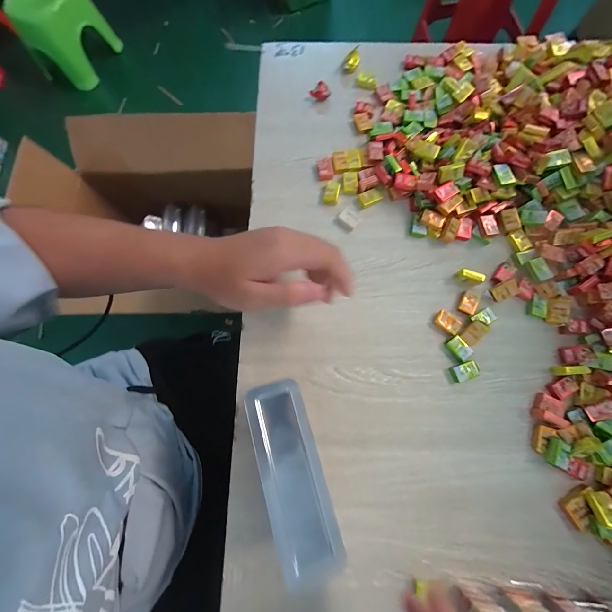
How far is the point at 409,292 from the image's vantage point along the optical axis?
0.315m

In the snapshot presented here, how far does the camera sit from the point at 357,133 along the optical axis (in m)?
0.366

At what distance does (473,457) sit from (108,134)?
1030 millimetres

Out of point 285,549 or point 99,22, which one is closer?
point 285,549

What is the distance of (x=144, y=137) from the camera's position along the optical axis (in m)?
0.741

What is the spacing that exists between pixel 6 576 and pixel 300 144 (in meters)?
0.462

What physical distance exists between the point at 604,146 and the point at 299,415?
1.395 ft

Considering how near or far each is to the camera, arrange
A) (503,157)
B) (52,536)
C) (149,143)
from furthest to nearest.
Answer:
1. (149,143)
2. (503,157)
3. (52,536)

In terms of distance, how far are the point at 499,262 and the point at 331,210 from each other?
210mm

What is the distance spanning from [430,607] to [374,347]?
0.194 metres

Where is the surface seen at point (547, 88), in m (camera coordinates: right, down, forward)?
(0.298, -0.268, 0.335)

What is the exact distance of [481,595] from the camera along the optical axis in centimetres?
24.1

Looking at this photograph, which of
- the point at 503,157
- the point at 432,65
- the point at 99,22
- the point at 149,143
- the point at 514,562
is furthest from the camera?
the point at 99,22

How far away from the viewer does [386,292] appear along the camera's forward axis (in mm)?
316

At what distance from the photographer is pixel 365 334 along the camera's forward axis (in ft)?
0.993

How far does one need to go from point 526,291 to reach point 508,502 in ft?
0.719

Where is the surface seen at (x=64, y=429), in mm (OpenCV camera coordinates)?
(-195, 99, 219)

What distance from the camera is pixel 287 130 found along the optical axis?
368 millimetres

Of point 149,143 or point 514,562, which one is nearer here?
point 514,562

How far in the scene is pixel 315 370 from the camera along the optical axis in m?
0.292

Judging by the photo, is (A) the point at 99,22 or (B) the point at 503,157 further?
(A) the point at 99,22

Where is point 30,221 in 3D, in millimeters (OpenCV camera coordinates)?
(-282, -86, 279)

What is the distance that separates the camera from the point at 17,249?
244mm
